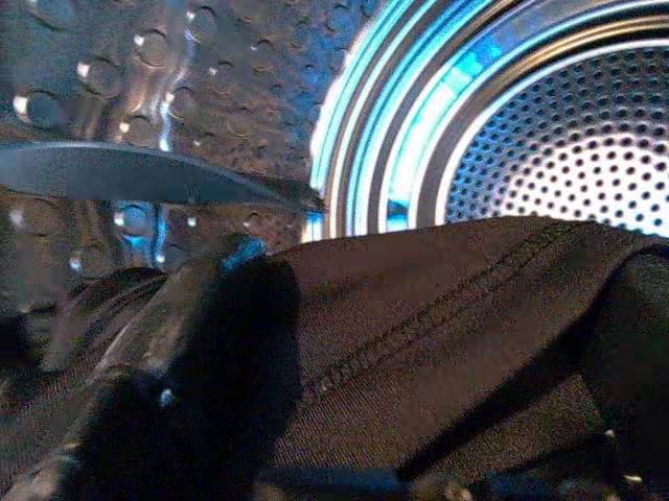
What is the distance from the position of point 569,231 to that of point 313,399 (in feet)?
0.206

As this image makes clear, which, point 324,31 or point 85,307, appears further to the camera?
point 324,31

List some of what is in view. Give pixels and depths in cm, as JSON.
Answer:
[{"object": "drum", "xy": [544, 135], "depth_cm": 43.7}, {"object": "dark garment", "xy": [417, 355], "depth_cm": 8.2}]

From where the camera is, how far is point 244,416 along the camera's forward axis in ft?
0.256

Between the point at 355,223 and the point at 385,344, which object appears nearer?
the point at 385,344

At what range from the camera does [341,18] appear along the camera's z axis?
405mm

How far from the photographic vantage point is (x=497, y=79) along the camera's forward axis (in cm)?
44.2

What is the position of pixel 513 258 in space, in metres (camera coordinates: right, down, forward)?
(0.036, 0.002, 0.087)

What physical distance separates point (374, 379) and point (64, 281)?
23.6cm

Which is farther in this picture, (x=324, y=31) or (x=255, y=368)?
(x=324, y=31)

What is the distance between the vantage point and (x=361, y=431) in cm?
7.5

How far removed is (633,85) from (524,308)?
1.380 feet

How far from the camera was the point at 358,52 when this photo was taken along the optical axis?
0.435 metres

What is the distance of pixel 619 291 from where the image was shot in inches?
3.03

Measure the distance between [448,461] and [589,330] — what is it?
0.038 m

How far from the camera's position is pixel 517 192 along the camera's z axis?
45.7 cm

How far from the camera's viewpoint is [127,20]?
10.33 inches

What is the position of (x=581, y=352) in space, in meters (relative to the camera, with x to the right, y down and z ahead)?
(0.050, 0.022, 0.086)
